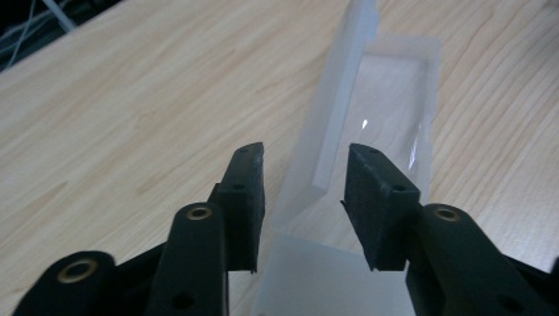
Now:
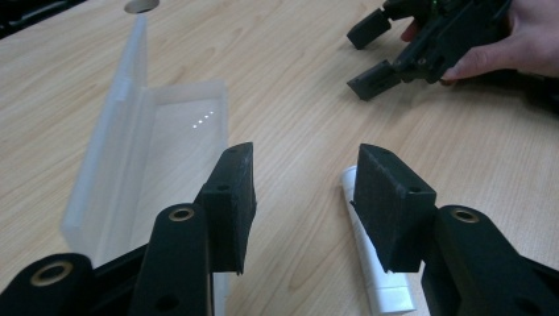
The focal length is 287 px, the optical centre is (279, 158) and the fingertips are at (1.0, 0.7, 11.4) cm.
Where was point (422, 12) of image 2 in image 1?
out of view
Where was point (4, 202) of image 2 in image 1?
[168, 182]
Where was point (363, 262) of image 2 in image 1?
out of view
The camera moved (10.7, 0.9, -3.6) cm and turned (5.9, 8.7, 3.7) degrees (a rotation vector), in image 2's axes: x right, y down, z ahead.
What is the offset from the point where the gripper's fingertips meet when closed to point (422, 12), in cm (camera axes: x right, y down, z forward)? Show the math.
Match in image 1: out of view, so can't triangulate
Estimated depth ≈ 25.7 cm
Right of the camera ≈ 12.9 cm
Down from the camera ≈ -13.2 cm
Offset = (right, down, depth) - fingertips = (12.9, -13.2, 25.7) - (1.0, 0.7, 11.4) = (11.9, -13.9, 14.3) cm
Between the fingers? no
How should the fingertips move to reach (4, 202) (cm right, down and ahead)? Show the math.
Match in image 1: (168, 182)
Lens distortion: small
With the camera's turn undone = (168, 182) rotated by (-5.9, -8.7, -3.7) degrees = (115, 224)
Disparity in x = 115 - 4 = 111 px
Pixels from centre = 115 - 279 = -164 px
Depth = (focal length × move right - pixels from centre × move ahead) / disparity = (287 × 10.7 - (-164) × (-3.6)) / 111 = (3070.9 - 590.4) / 111 = 2480.5 / 111 = 22.3 cm
Right of the camera ≈ -21.6 cm
Down from the camera ≈ 3.4 cm
Offset = (right, down, depth) - fingertips = (-21.6, 3.4, 22.3) - (1.0, 0.7, 11.4) = (-22.6, 2.7, 10.9) cm
Between the fingers? no
